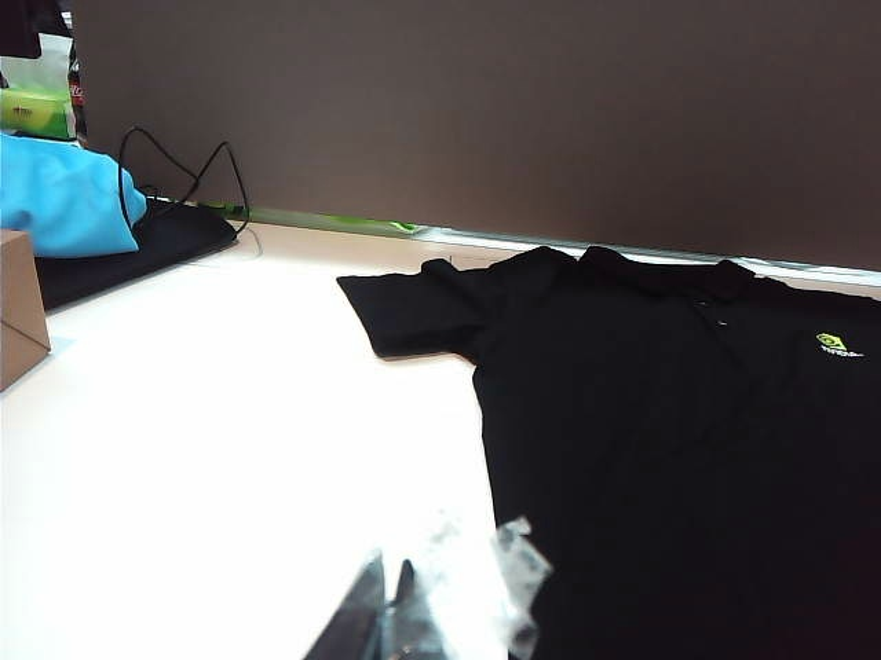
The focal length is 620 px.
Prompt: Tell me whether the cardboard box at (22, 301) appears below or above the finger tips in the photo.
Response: The cardboard box at (22, 301) appears above the finger tips in the photo.

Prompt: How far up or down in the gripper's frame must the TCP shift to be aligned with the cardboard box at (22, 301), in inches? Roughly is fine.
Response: Move 4 inches down.

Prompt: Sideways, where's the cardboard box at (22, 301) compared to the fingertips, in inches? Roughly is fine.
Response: That's 11 inches to the left.

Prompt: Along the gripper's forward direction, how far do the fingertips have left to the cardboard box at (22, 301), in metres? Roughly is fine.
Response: Close to 0.31 metres.

